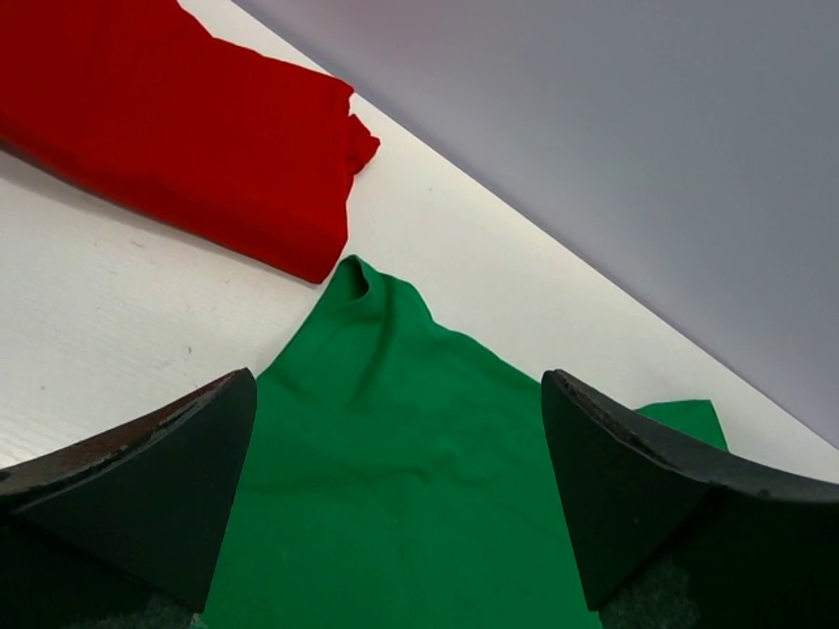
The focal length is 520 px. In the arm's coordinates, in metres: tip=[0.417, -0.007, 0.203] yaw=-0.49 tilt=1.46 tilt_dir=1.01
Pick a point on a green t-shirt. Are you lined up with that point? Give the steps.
Green t-shirt: at (397, 505)
Going straight down, the gripper lands at: (221, 495)
Error right in the picture ≈ 0.111 m
Error up in the picture ≈ 0.009 m
Picture right, in the arm's axes = (cos(yaw), sin(yaw)) = (cos(-0.49), sin(-0.49)) = (0.882, -0.471)
Picture up, in the arm's axes = (-sin(yaw), cos(yaw)) = (0.471, 0.882)
Move = error right · picture right + error up · picture up = 0.111 · (0.882, -0.471) + 0.009 · (0.471, 0.882) = (0.102, -0.044) m
New position = tip + move = (0.417, -0.007) + (0.102, -0.044) = (0.519, -0.051) m
Length of the move = √(0.102² + (-0.044)²) = 0.111 m
Lined up (within 0.02 m)? 0.111 ≥ 0.02, so no
